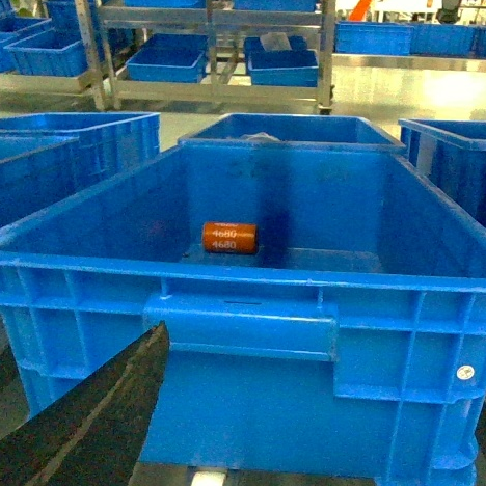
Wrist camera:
Where's the blue moulded plastic tray at pixel (342, 345) relative to you, gripper frame, all three ways in cm?
=> right by 1.9 cm; down by 9.4 cm; forward by 9.7 cm
